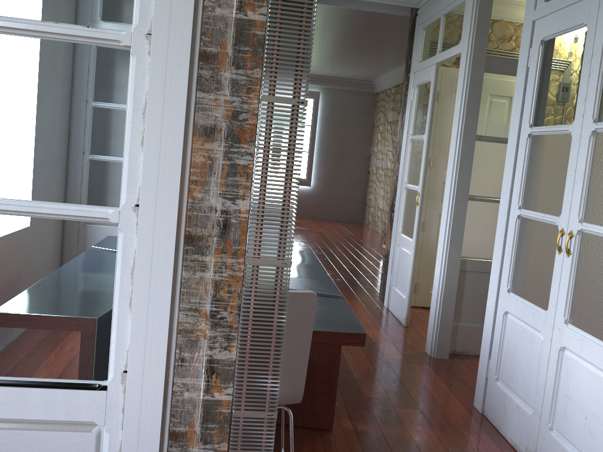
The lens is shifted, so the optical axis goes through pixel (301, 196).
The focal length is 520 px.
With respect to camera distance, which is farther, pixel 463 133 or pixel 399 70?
pixel 399 70

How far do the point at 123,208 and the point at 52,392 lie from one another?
499mm

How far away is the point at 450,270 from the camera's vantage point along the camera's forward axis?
3.68m

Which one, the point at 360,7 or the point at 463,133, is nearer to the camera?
the point at 463,133

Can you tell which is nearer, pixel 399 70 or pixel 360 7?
pixel 360 7

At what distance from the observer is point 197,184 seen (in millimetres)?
1279

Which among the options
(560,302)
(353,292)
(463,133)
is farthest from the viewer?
(353,292)

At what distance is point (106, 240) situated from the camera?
1.30m

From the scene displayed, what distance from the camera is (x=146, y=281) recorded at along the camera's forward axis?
4.26ft

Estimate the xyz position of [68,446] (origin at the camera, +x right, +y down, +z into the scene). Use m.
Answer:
(-0.60, 0.64, 1.34)

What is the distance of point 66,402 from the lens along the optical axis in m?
1.32

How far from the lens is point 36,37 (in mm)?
1242

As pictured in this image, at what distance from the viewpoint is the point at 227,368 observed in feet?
4.37

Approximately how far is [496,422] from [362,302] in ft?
7.41

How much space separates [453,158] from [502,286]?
3.59ft

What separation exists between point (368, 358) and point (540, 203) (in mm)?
1651

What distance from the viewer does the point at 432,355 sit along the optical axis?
147 inches

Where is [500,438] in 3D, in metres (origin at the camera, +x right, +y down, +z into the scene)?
(1.03, 1.25, 2.70)

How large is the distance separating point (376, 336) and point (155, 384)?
2.97m

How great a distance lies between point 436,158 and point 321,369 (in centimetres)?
286

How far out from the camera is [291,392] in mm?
1818

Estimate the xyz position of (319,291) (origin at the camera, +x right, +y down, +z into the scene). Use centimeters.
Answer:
(9, 49, 272)

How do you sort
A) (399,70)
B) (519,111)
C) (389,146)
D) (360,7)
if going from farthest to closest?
(389,146) > (399,70) > (360,7) > (519,111)
